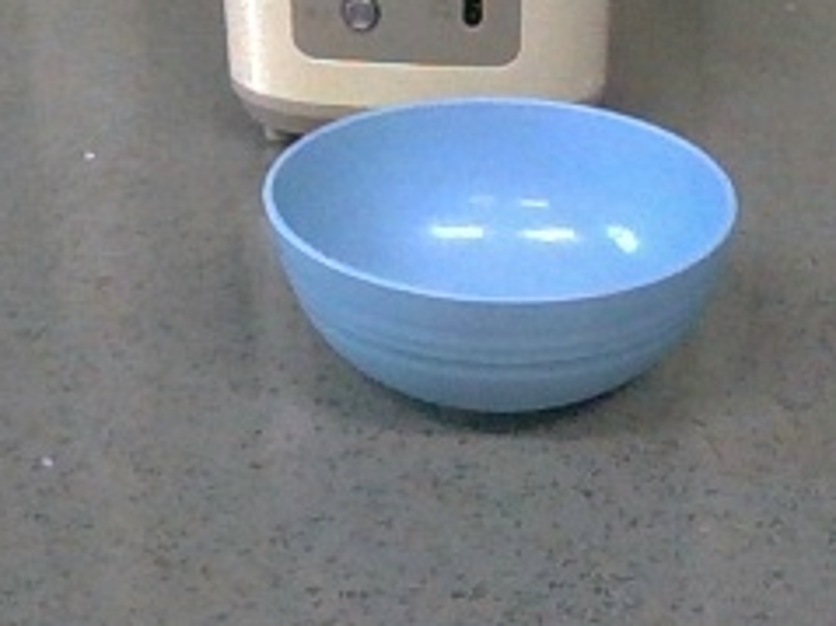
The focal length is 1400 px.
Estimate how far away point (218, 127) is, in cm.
58.2
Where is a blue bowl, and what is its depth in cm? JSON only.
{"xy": [498, 253], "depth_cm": 45.9}
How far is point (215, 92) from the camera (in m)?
0.619
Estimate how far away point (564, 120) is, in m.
0.455
